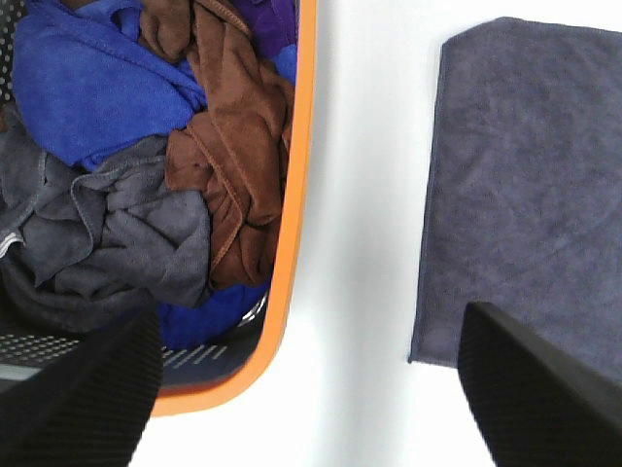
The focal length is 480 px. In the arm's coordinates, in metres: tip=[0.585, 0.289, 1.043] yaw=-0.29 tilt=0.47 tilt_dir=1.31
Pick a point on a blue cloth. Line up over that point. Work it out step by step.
Blue cloth: pixel (187, 328)
Where the gripper would land: (306, 284)
Error right in the picture ≈ -0.091 m
Error up in the picture ≈ -0.031 m
Picture right, in the arm's axes = (cos(yaw), sin(yaw)) = (cos(-0.29), sin(-0.29)) = (0.958, -0.286)
Picture up, in the arm's axes = (-sin(yaw), cos(yaw)) = (0.286, 0.958)
Move = error right × picture right + error up × picture up = -0.091 × (0.958, -0.286) + (-0.031) × (0.286, 0.958) = (-0.096, -0.004) m
Target = tip + move = (0.585, 0.289) + (-0.096, -0.004) = (0.489, 0.285) m
Length of the move = √((-0.096)² + (-0.004)²) = 0.096 m
Lined up before the move (within 0.02 m)? 0.096 ≥ 0.02, so no
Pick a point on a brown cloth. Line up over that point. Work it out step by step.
Brown cloth: pixel (229, 155)
Where the gripper would land: (306, 284)
Error right in the picture ≈ -0.060 m
Error up in the picture ≈ 0.101 m
Picture right, in the arm's axes = (cos(yaw), sin(yaw)) = (cos(-0.29), sin(-0.29)) = (0.958, -0.286)
Picture up, in the arm's axes = (-sin(yaw), cos(yaw)) = (0.286, 0.958)
Move = error right × picture right + error up × picture up = -0.060 × (0.958, -0.286) + 0.101 × (0.286, 0.958) = (-0.029, 0.114) m
Target = tip + move = (0.585, 0.289) + (-0.029, 0.114) = (0.556, 0.403) m
Length of the move = √((-0.029)² + 0.114²) = 0.118 m
Lined up before the move (within 0.02 m)? 0.118 ≥ 0.02, so no
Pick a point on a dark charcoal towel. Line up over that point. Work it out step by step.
Dark charcoal towel: pixel (523, 228)
Where the gripper would land: (306, 284)
Error right in the picture ≈ 0.197 m
Error up in the picture ≈ 0.054 m
Picture right, in the arm's axes = (cos(yaw), sin(yaw)) = (cos(-0.29), sin(-0.29)) = (0.958, -0.286)
Picture up, in the arm's axes = (-sin(yaw), cos(yaw)) = (0.286, 0.958)
Move = error right × picture right + error up × picture up = 0.197 × (0.958, -0.286) + 0.054 × (0.286, 0.958) = (0.204, -0.005) m
Target = tip + move = (0.585, 0.289) + (0.204, -0.005) = (0.789, 0.284) m
Length of the move = √(0.204² + (-0.005)²) = 0.204 m
Lined up before the move (within 0.02 m)? 0.204 ≥ 0.02, so no
